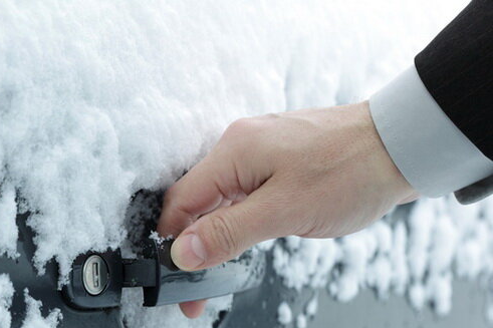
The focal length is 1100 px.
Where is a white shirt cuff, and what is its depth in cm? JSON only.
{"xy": [425, 138], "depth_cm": 68.9}
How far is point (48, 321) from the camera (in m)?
0.595
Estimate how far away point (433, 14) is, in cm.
88.0
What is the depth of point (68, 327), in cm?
60.6
